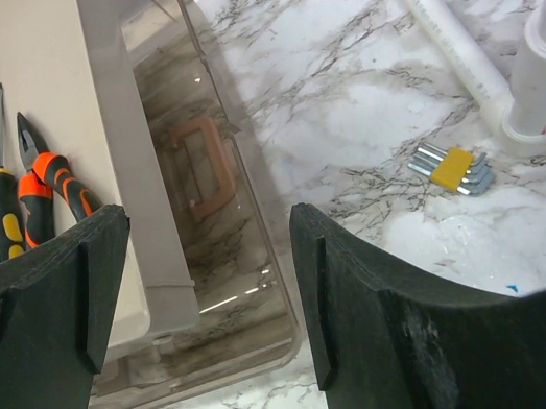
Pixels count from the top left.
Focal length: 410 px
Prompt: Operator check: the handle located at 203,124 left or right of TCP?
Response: Left, as far as I can tell.

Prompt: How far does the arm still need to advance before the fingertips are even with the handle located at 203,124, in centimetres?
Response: Around 26.2 cm to go.

